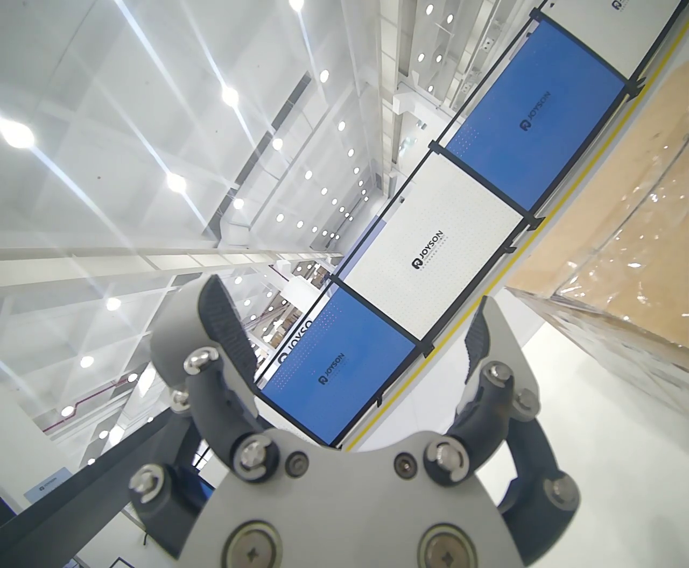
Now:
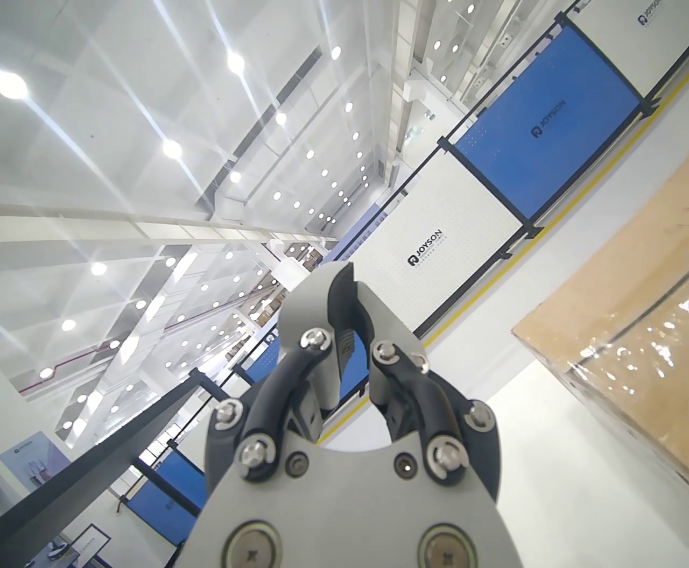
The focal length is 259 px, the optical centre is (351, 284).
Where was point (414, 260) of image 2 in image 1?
[418, 263]
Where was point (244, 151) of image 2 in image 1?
[245, 179]
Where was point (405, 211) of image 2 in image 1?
[404, 216]
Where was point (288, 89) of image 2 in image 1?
[282, 115]
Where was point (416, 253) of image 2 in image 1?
[419, 256]
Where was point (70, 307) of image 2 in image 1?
[87, 344]
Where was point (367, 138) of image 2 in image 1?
[363, 154]
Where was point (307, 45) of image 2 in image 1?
[297, 72]
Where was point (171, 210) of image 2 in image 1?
[180, 241]
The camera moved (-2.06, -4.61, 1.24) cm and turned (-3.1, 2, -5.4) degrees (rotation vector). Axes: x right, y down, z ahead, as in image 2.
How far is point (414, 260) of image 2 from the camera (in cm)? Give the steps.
In image 1: (418, 263)
Lens distortion: small
With the camera's turn undone = (418, 263) rotated by (3.1, -2, 5.4) degrees = (411, 255)
Disparity in y = 255 - 260 = -5 px, too small to triangulate
Estimated depth: about 231.1 cm
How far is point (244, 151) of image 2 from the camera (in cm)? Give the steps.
In image 1: (245, 179)
Lens distortion: small
With the camera's turn undone = (245, 179) rotated by (3.1, -2, 5.4) degrees = (243, 150)
Disparity in x = 243 - 244 = -1 px, too small to triangulate
Estimated depth: about 963.8 cm
